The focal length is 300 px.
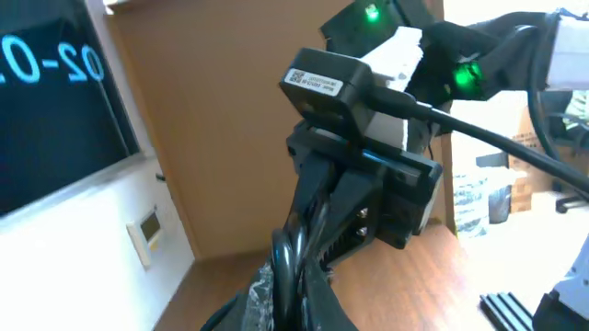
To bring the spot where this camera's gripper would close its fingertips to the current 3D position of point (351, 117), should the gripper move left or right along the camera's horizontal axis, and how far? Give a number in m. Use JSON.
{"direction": "right", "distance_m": 0.030}

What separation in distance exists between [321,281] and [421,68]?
231 millimetres

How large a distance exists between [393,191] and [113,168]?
79.9cm

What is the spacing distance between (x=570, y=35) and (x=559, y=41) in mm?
13

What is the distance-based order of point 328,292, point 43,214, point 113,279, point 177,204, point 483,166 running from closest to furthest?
point 328,292, point 43,214, point 113,279, point 177,204, point 483,166

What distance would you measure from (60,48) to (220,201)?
0.56 meters

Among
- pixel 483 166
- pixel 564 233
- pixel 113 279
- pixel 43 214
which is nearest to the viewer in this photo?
pixel 43 214

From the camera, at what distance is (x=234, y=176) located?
3.021ft

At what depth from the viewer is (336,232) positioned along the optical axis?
173mm

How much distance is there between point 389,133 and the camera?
184mm

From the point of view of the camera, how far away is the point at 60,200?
0.59 m

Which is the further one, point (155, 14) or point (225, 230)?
point (225, 230)

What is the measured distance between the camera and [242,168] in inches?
35.90

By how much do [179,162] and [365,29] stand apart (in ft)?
2.69

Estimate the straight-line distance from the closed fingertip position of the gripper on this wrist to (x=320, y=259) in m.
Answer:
0.09

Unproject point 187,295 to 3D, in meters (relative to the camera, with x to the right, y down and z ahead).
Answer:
(-0.301, 0.363, 0.831)

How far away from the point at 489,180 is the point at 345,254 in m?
2.26

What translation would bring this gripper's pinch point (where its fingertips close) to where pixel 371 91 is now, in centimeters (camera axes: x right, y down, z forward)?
(3.9, -7.1, 5.3)

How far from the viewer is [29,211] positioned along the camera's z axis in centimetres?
53.0

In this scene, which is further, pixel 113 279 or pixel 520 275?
pixel 520 275

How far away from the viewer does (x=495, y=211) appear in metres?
2.15

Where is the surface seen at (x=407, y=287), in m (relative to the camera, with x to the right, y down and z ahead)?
(0.256, 0.277, 0.677)

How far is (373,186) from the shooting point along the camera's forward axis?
176mm

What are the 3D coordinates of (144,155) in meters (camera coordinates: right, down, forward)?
(-0.462, -0.032, 0.909)

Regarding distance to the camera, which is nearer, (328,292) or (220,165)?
(328,292)

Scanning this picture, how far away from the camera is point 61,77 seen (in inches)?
26.71

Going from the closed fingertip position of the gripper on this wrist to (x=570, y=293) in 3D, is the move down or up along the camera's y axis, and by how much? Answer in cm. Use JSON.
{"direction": "down", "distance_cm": 11.8}
